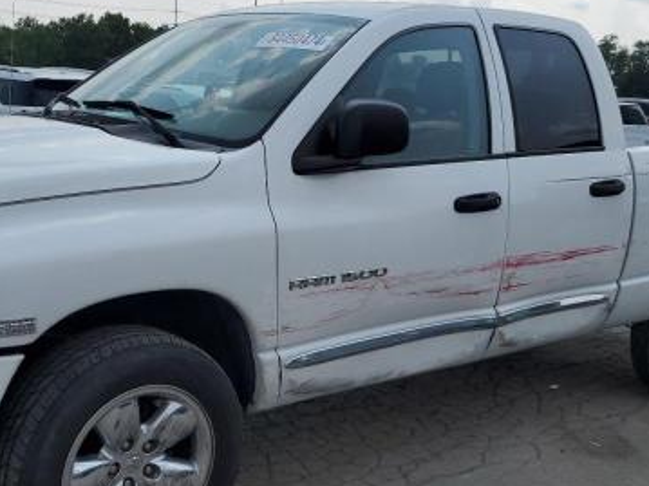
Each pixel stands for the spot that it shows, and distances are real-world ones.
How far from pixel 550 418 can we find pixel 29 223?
315cm

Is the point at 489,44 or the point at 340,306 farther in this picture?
the point at 489,44

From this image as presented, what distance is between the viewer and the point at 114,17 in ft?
186

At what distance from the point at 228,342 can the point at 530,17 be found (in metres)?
2.18

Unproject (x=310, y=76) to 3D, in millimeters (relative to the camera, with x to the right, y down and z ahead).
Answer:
(-54, -596, 3554)

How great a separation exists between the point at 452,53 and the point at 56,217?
6.36 feet

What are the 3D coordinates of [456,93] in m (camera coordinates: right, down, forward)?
(0.54, -0.61, 4.09)

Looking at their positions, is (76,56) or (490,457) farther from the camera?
(76,56)

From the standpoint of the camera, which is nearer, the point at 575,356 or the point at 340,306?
the point at 340,306

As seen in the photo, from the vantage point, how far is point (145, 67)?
4202 millimetres

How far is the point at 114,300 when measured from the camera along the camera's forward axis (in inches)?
119

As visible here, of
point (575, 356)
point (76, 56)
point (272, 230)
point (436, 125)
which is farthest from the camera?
point (76, 56)

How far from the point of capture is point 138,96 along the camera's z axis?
12.9ft

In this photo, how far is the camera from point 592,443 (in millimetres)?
4718

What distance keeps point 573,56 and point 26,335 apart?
300 centimetres

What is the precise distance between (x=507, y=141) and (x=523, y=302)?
0.70m

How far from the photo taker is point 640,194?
4736 millimetres

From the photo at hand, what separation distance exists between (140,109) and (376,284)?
1116mm

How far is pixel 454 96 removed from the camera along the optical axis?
407 cm

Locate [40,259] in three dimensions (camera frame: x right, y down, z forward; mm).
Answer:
(-810, 45, 2750)

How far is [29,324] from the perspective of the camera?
2.75 meters

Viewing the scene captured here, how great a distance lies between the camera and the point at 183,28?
457 cm

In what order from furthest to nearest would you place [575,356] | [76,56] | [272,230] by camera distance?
[76,56], [575,356], [272,230]
